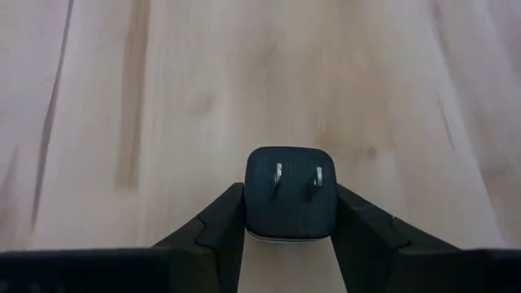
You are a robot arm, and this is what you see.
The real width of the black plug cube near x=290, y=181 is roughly 3.1 cm.
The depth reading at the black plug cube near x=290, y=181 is 8.8 cm.
